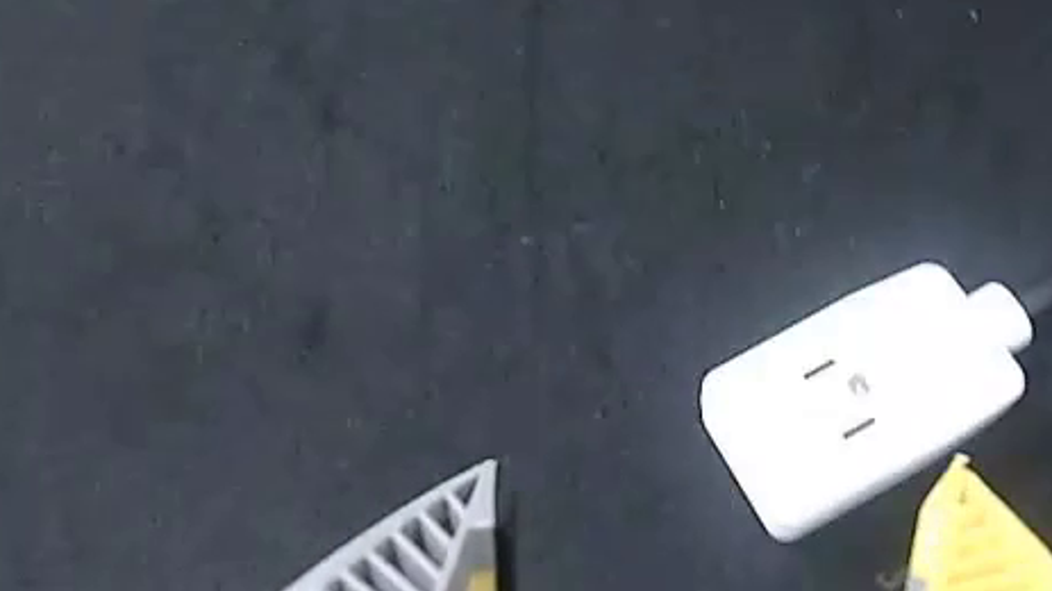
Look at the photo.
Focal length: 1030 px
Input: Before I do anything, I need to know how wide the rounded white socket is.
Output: 3 centimeters
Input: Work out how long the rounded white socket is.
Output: 6 centimeters
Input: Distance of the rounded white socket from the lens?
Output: 18 centimeters
